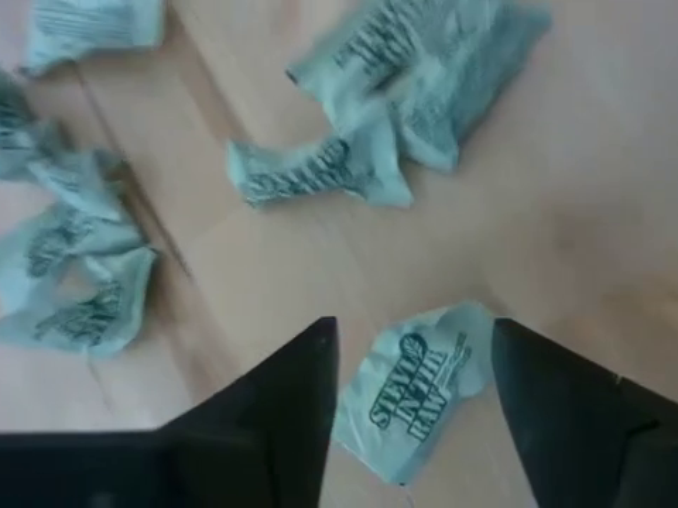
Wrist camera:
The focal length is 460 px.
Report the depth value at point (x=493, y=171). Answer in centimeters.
12.2
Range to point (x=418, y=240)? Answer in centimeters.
13.0
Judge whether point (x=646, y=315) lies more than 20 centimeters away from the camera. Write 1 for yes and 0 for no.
0
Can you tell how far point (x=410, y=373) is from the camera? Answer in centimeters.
12.8
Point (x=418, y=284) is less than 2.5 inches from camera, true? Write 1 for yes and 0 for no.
0
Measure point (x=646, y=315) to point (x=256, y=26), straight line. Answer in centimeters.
14.1
